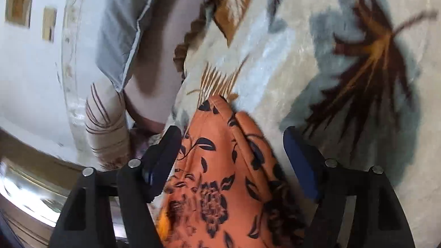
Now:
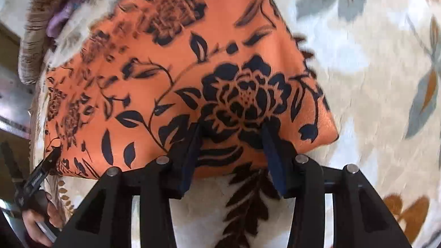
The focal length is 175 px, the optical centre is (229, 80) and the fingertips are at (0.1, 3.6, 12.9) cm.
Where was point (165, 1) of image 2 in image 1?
[205, 184]
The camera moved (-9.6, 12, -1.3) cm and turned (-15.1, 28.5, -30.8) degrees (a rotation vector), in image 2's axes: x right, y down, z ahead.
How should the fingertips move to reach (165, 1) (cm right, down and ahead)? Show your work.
In image 1: (205, 184)
Lens distortion: large, but it mostly cancels out here
Without the rotation = (205, 184) rotated by (15.1, -28.5, 30.8) degrees = (61, 95)
Parallax in x = 61 - 165 = -104 px
Pixels from centre = 61 - 229 = -168 px
Depth = (focal length * move right - pixels from centre * move ahead) / parallax = (175 * (-9.6) - (-168) * (-1.3)) / (-104) = (-1680 - 218.4) / (-104) = -1898.4 / (-104) = 18.3 cm
Right of the camera: about -7.7 cm
Down from the camera: about -9.4 cm
From the fingertips = (right, down, depth) - fingertips = (-7.7, -9.4, 18.3) - (0.1, 3.6, 12.9) = (-7.8, -13.0, 5.4) cm
Would the fingertips close on that exact spot? no
